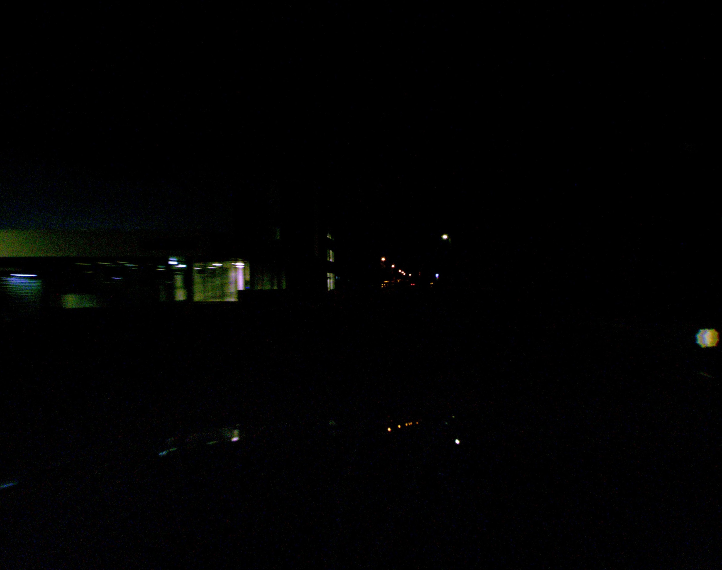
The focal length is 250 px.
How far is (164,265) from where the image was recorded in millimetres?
18147

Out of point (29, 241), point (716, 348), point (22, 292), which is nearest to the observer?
point (716, 348)

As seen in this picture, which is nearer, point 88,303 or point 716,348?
point 716,348

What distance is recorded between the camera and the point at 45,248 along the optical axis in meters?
15.2

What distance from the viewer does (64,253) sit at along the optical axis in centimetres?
1535

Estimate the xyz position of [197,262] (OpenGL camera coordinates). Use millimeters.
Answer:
(-12564, 1973, -19316)

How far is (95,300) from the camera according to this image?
1693 centimetres

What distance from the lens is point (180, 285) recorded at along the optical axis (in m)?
20.2

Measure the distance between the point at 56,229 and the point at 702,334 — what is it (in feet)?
97.9

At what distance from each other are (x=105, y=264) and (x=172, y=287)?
5685mm

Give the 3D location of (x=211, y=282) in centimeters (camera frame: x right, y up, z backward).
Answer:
(-1168, 42, -1959)

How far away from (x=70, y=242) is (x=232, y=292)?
9.22 m

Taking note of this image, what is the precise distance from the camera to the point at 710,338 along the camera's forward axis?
273 inches

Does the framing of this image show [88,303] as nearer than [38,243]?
No

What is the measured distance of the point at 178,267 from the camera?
22.0 metres

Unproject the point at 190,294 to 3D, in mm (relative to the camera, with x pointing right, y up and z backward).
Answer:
(-13675, -568, -20118)

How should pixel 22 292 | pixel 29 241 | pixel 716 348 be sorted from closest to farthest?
pixel 716 348 < pixel 22 292 < pixel 29 241

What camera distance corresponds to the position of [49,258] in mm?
15257

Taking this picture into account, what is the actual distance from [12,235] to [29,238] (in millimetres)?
892

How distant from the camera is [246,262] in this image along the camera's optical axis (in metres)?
19.6

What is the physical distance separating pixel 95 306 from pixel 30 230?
6.05m

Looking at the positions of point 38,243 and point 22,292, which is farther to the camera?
point 38,243

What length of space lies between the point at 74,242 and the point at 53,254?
135cm
